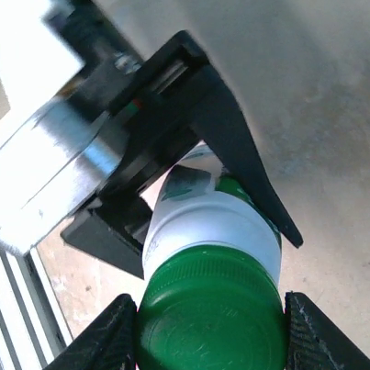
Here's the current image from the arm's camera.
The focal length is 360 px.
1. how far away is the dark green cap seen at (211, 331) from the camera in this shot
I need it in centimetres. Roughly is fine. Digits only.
9
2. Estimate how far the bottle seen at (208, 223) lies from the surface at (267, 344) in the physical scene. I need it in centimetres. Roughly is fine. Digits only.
4
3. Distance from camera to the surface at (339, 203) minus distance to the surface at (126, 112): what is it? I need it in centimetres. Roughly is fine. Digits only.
14
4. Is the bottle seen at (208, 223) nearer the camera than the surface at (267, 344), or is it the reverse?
surface at (267, 344)
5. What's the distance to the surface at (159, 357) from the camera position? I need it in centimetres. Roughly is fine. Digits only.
9
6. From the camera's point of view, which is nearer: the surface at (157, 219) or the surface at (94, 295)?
surface at (157, 219)
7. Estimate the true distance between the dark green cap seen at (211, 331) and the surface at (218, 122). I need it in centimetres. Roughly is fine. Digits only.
8
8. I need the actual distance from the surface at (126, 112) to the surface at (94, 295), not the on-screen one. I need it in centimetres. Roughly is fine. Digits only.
25
